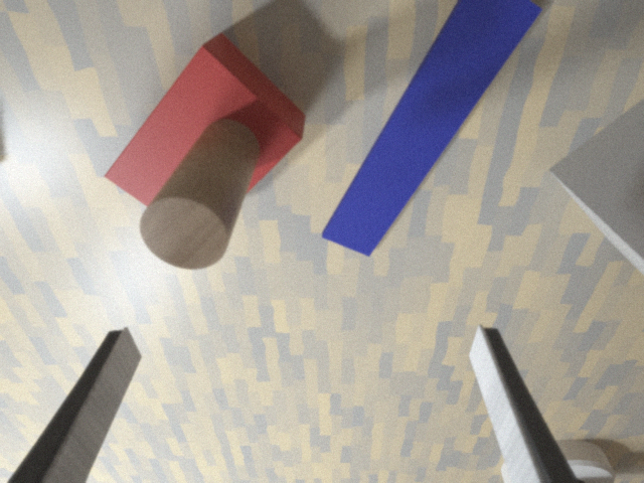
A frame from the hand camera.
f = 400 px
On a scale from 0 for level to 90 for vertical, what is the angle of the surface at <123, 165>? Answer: Approximately 0°.
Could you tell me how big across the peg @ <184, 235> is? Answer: Approximately 1 inch.
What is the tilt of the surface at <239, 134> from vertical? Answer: Approximately 0°.
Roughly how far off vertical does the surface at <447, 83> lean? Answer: Approximately 90°.
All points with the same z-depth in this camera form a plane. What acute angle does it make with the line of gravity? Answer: Approximately 55°.
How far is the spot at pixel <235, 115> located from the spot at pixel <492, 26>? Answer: Approximately 4 inches.
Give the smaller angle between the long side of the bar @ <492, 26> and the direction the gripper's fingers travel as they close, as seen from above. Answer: Approximately 63°.
